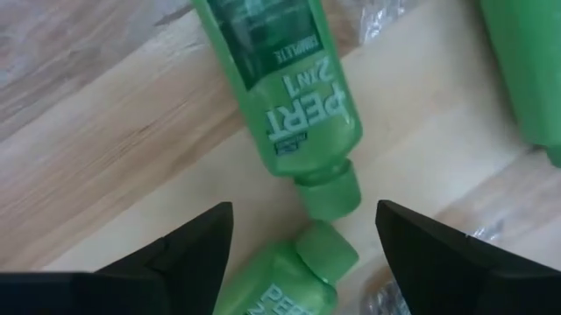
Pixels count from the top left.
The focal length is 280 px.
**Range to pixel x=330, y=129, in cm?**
9.0

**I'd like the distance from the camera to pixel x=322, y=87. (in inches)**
3.4

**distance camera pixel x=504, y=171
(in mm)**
138

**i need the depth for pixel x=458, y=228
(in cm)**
14.3

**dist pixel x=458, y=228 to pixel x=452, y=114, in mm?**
60

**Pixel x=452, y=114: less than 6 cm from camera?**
no

